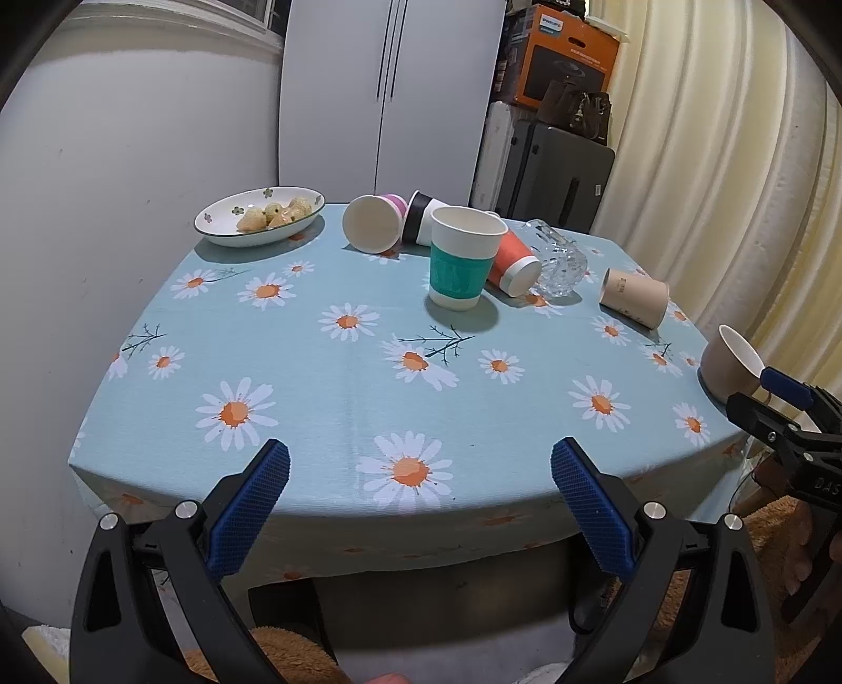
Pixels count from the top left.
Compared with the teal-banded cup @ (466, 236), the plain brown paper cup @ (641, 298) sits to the right in the photo.
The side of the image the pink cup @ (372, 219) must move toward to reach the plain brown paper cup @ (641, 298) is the right.
